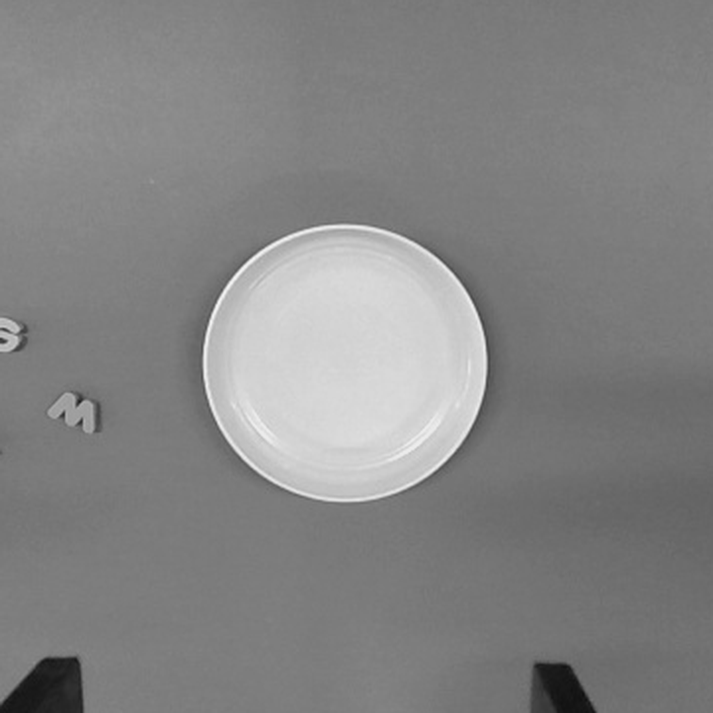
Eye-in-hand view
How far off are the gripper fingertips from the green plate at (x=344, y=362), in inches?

~16 inches

